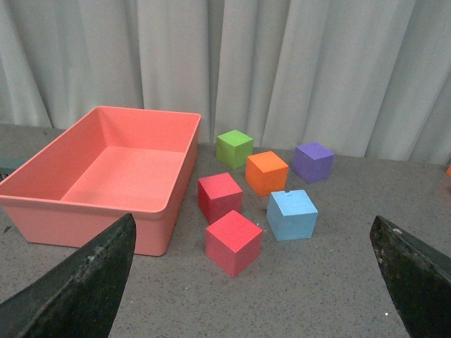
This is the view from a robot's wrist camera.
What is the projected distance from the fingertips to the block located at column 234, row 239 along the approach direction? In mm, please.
213 mm
